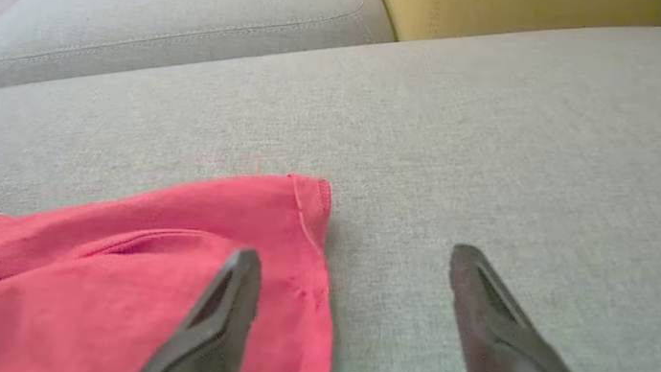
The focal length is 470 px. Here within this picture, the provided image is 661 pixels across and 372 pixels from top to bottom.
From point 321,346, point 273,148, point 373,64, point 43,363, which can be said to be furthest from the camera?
point 373,64

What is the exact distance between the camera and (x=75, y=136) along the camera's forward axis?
323mm

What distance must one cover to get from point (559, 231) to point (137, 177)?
22.6cm

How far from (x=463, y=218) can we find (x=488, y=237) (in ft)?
0.05

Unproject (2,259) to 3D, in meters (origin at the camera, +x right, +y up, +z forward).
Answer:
(-0.123, -0.028, 0.178)

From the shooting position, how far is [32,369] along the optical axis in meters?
0.15

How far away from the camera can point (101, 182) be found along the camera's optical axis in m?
0.28

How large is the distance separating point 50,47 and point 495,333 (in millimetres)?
665

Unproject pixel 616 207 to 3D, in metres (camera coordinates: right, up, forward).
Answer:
(0.139, -0.010, 0.223)

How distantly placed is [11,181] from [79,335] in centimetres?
18.2

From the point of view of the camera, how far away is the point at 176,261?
0.17 meters

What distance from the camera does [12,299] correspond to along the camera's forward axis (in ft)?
0.52

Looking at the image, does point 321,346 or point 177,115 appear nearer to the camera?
point 321,346

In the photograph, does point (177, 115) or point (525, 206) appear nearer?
point (525, 206)

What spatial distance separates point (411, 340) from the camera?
180mm

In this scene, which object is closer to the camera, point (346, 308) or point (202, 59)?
point (346, 308)

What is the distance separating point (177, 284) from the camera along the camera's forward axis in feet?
0.55

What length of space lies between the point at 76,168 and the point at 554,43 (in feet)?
1.20

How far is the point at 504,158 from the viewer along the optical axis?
26.0 centimetres

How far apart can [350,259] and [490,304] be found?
0.13 meters

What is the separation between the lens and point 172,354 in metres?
0.08

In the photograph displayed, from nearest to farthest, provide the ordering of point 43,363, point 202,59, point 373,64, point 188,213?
point 43,363
point 188,213
point 373,64
point 202,59

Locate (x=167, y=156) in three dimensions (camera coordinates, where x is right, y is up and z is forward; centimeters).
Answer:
(-9.7, 1.7, 28.9)
